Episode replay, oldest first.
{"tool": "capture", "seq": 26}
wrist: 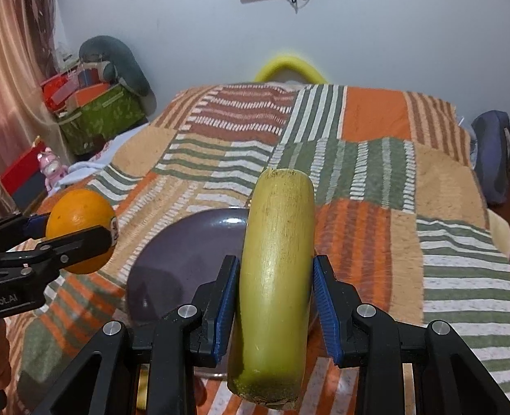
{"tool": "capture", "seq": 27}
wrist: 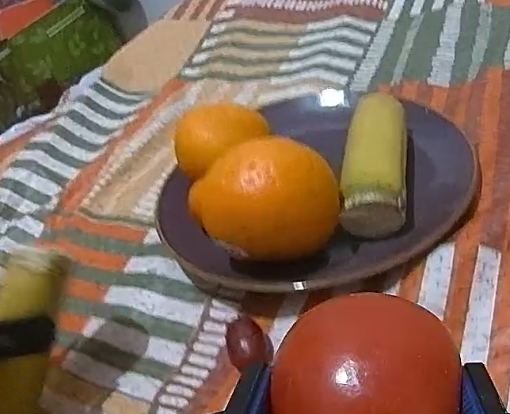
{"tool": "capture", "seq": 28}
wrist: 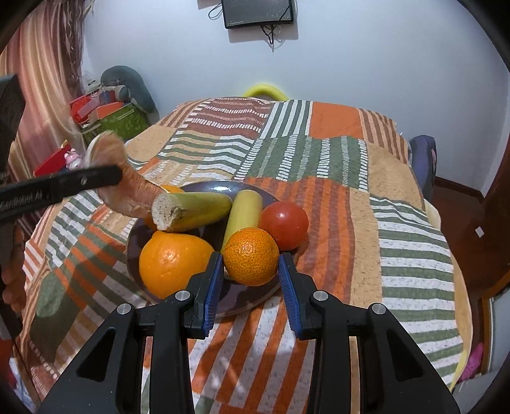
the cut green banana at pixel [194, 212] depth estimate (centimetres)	16.3
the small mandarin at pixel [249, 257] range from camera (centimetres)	11.0
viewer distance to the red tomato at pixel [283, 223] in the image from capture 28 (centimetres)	17.6
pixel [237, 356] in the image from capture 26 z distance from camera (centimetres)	8.7
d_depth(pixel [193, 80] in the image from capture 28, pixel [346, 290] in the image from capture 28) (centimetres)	95.6
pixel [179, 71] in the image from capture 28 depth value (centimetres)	107.1
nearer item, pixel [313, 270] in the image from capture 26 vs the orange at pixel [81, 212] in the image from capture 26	pixel [313, 270] in the image from capture 26
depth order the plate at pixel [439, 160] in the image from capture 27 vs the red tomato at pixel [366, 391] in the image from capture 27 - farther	plate
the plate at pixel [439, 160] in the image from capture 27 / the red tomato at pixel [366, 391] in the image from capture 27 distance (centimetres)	21.3
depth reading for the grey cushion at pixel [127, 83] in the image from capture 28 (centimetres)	104.3
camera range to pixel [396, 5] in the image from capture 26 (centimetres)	69.7
